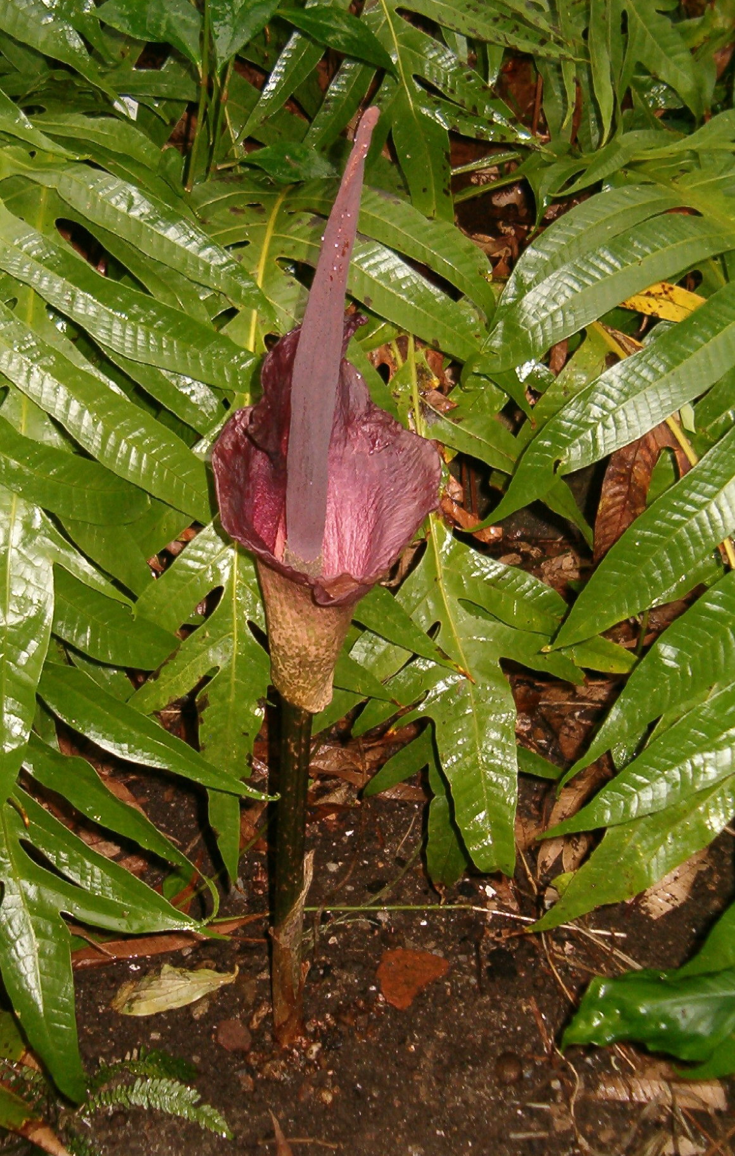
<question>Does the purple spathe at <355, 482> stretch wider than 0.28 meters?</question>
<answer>No.</answer>
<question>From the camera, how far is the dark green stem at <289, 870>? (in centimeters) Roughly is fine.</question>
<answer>Approx. 102 centimeters.</answer>
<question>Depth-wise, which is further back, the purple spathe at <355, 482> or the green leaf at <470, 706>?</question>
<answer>The green leaf.</answer>
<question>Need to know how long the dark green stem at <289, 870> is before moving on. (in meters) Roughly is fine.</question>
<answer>Approx. 0.22 meters.</answer>
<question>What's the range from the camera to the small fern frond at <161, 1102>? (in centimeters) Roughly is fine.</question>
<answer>Approx. 109 centimeters.</answer>
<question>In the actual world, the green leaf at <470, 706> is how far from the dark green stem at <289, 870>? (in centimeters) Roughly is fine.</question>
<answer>Approx. 17 centimeters.</answer>
